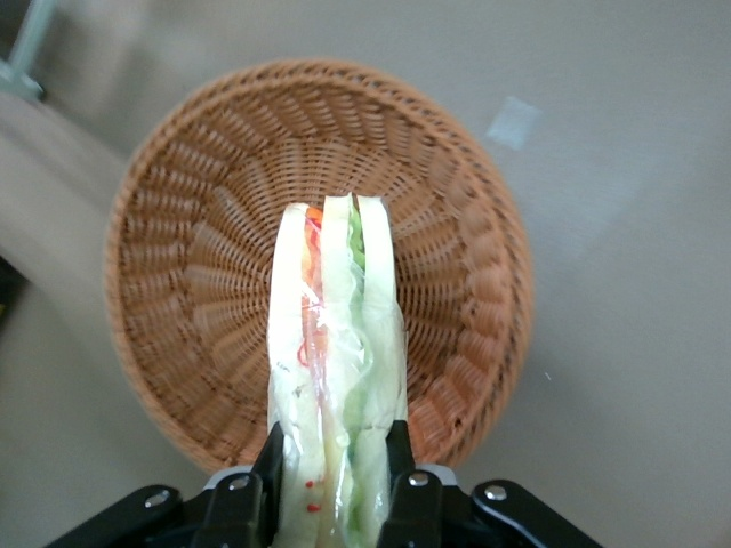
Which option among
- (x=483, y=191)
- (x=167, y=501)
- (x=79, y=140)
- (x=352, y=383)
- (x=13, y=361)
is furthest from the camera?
(x=13, y=361)

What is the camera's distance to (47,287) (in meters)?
0.399

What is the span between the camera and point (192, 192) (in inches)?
13.07

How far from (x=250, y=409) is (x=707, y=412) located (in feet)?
1.069

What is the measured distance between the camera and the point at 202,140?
306 mm

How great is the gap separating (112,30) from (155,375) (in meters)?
0.279

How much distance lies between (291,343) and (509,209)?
16.8 centimetres

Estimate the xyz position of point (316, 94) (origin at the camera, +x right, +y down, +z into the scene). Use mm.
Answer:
(-33, -118, 279)

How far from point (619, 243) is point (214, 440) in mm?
318

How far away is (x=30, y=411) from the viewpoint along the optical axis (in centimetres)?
42.1

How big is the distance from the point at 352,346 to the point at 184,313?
0.858 ft

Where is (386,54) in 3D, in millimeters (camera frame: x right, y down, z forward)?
(13, -161, 314)

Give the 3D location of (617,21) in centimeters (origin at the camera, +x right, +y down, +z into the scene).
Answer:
(15.9, -16.6, 28.2)

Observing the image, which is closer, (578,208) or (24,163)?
(578,208)

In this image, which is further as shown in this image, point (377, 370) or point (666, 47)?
point (666, 47)

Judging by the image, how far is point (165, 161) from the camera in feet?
1.002

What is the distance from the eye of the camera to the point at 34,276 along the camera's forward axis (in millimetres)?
402

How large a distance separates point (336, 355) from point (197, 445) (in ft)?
0.788

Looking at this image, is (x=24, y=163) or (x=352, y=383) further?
(x=24, y=163)

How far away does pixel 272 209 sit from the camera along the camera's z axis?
0.323 meters

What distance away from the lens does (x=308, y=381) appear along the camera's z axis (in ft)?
0.426

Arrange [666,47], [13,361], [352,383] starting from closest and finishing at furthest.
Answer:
[352,383]
[666,47]
[13,361]

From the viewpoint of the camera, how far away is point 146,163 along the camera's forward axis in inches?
11.83
